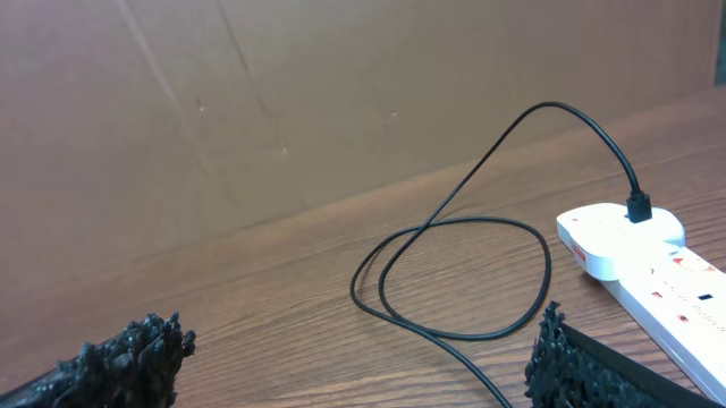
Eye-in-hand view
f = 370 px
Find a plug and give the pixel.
(641, 209)
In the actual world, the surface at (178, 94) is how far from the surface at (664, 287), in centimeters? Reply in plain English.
Between the surface at (178, 94) and the surface at (664, 287), the distance is 65.0 cm.
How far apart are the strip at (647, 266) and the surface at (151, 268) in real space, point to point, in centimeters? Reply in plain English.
The distance from the strip at (647, 266) to the surface at (151, 268) is 72.3 cm.
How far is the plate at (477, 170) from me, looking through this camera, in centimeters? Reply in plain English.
There isn't a plate in this view.
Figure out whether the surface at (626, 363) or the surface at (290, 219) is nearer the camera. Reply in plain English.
In the depth comparison of the surface at (290, 219) and the surface at (626, 363), the closer one is the surface at (626, 363).
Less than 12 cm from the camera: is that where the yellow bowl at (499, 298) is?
I'd need a view that shows the yellow bowl, and this one doesn't.
